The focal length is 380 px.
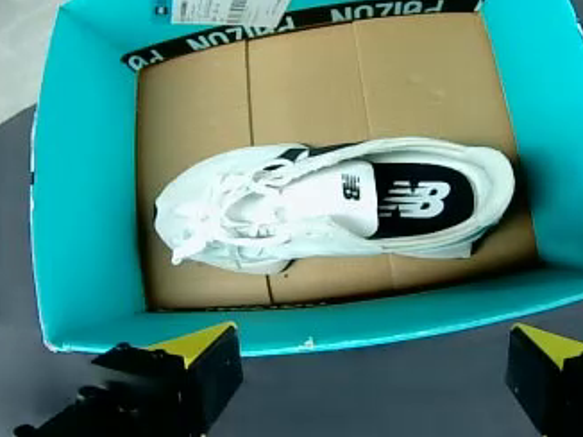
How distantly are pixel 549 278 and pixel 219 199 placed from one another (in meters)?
0.248

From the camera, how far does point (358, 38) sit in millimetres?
348

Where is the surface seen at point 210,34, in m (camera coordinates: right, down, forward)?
(-0.092, -0.184, 0.350)

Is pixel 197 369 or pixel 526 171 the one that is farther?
pixel 526 171

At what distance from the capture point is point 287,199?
262 millimetres

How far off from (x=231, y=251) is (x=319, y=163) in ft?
0.310

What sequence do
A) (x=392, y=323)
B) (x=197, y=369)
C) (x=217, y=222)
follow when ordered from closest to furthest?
(x=197, y=369) < (x=392, y=323) < (x=217, y=222)

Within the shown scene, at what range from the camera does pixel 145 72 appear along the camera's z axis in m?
0.395

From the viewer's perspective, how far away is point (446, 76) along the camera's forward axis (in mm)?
326

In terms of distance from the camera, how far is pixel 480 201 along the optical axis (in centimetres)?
26.1

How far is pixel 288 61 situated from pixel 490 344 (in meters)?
0.343

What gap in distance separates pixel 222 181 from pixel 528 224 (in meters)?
0.268

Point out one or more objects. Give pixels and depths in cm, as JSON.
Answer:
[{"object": "brown cardboard floor", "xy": [367, 83], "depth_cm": 34.3}]

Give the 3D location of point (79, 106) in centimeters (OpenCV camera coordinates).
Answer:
(-20.1, -9.5, 29.7)

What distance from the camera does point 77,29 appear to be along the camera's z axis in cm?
28.3

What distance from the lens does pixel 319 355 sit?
337 mm

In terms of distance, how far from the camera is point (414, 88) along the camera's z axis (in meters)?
0.333

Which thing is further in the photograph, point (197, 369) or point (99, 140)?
point (99, 140)
